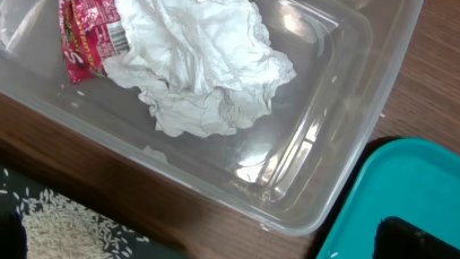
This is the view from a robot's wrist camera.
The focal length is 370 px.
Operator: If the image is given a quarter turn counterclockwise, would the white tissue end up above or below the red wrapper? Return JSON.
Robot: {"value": "above"}
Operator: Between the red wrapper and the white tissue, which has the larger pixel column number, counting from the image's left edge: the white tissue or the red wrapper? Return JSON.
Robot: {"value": "the white tissue"}
